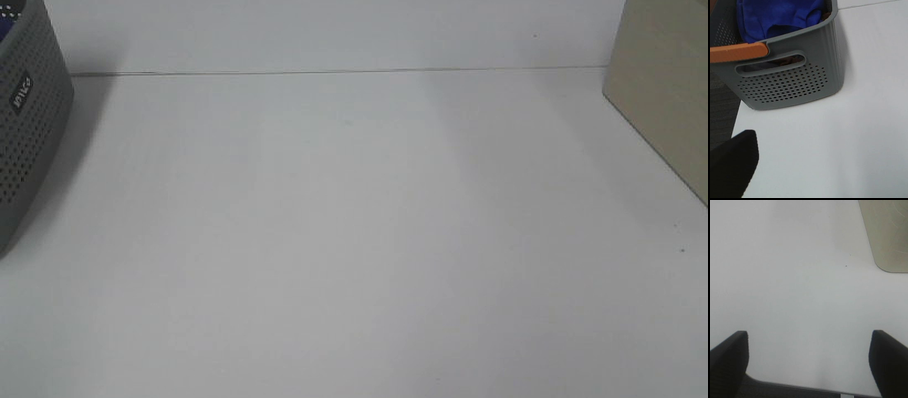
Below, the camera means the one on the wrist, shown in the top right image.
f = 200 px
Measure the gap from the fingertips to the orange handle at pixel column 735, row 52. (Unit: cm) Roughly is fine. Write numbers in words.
twenty-six centimetres
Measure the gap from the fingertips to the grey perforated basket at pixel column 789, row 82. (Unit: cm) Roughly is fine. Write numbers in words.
thirty centimetres
